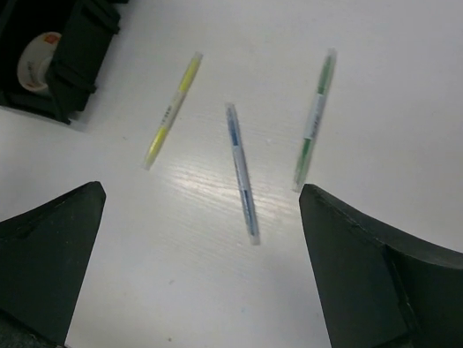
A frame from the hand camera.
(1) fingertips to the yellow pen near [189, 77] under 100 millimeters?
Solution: no
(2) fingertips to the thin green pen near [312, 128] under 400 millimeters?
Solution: yes
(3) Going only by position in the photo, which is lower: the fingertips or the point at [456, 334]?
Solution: the point at [456, 334]
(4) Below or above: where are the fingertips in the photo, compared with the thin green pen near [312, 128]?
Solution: below
